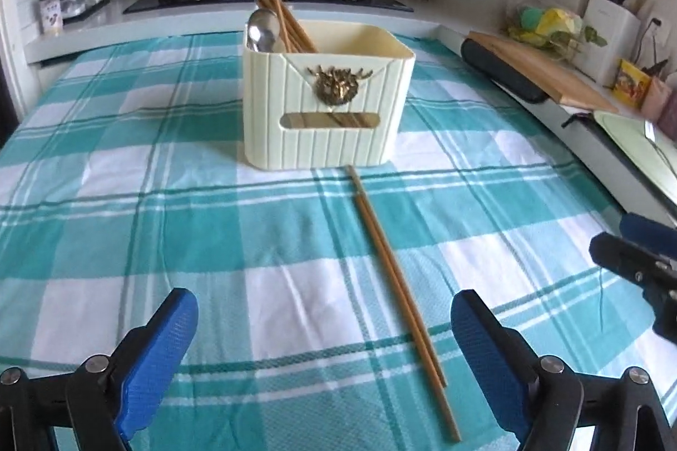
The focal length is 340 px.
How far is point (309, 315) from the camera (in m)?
0.231
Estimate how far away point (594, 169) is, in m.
0.395
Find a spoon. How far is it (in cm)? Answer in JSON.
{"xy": [264, 29], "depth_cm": 33.2}
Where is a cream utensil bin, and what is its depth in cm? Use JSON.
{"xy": [280, 82], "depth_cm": 27.8}
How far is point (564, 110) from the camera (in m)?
0.439
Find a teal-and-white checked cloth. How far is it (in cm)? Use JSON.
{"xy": [295, 431], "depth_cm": 16.9}
